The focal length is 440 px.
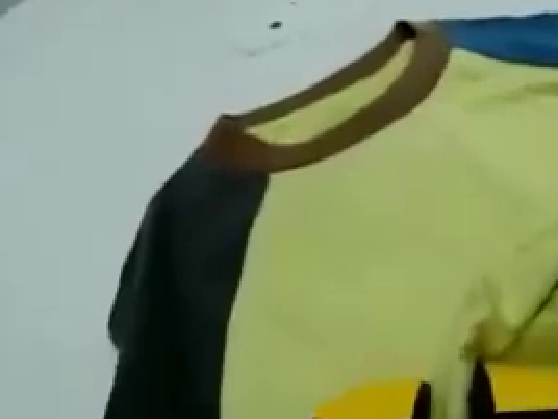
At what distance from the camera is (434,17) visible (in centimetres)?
25.3

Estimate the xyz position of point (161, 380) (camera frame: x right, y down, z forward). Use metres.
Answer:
(-0.040, 0.052, 0.129)

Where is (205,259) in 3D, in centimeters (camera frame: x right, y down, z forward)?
(-2.9, 1.9, 16.8)

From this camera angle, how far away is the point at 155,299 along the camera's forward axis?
6.02 inches

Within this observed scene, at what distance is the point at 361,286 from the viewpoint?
0.14 metres

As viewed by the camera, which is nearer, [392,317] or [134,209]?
[392,317]

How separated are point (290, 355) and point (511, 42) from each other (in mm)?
201

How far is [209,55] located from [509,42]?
191mm

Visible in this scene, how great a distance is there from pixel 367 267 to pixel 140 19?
13.14 inches

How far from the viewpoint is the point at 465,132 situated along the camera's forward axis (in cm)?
17.2

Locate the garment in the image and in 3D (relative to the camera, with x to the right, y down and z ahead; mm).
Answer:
(473, 211), at (69, 1, 148)

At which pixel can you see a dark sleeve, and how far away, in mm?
(161, 357), 135 mm

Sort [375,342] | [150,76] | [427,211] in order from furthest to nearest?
[150,76]
[427,211]
[375,342]

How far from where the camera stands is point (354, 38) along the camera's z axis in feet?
0.84

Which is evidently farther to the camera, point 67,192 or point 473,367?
point 67,192

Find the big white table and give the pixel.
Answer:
[36, 86]

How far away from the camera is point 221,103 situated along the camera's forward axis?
242 millimetres

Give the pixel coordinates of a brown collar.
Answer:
(327, 107)

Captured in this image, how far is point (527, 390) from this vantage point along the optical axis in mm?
80

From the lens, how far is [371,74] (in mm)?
219

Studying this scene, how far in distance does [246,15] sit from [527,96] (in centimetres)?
21.7
